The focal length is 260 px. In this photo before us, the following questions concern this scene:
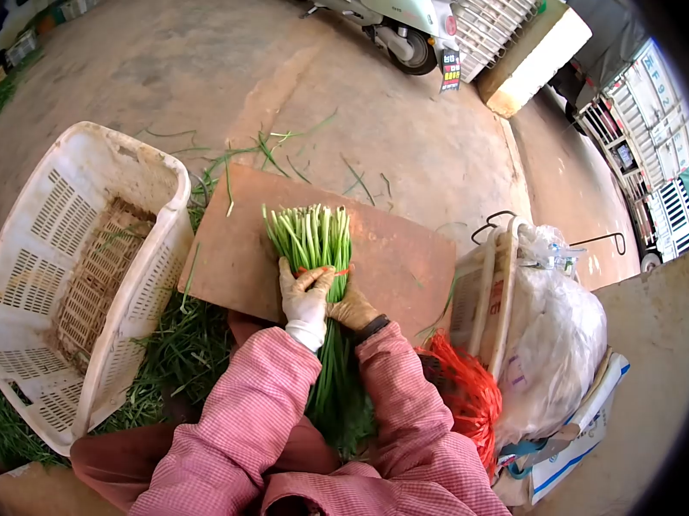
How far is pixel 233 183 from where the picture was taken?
1.661 feet

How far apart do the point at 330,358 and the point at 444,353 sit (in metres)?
0.26

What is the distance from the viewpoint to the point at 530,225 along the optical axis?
0.60 meters

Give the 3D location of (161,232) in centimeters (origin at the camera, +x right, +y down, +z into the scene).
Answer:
(-30.9, -4.5, 36.9)

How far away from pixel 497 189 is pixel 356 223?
3.907 ft

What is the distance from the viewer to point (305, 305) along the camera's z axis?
343 mm

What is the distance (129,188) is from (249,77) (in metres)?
0.81

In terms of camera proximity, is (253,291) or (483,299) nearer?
(253,291)

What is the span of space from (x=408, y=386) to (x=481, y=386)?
0.20 metres

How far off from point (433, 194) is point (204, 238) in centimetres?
96.8

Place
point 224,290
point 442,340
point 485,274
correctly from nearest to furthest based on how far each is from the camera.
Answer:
point 224,290
point 442,340
point 485,274

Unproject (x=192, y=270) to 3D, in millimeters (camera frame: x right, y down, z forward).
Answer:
(-284, 23, 437)

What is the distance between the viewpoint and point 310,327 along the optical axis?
32.7 centimetres

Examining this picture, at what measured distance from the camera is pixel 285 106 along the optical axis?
1003mm

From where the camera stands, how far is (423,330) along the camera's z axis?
22.00 inches

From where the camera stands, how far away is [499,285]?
581mm

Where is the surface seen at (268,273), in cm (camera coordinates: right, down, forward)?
(-14.4, 2.9, 48.4)

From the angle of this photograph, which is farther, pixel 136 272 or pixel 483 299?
pixel 483 299

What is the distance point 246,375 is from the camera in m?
0.28

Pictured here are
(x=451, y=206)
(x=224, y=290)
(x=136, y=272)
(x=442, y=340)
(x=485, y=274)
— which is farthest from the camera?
(x=451, y=206)

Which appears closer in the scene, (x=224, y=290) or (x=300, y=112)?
(x=224, y=290)

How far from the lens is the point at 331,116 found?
3.520 feet

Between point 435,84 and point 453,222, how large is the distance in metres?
1.11
